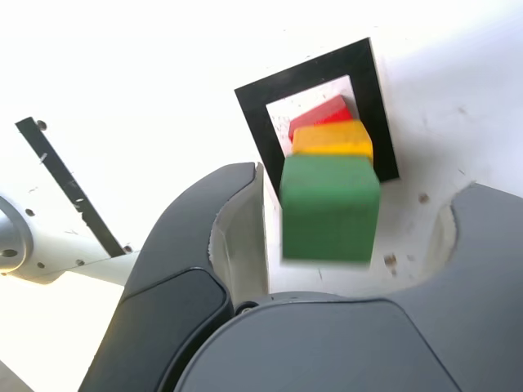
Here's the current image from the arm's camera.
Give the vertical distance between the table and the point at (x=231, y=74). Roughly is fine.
It's 0 centimetres up.

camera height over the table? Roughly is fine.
It's 24 centimetres up.

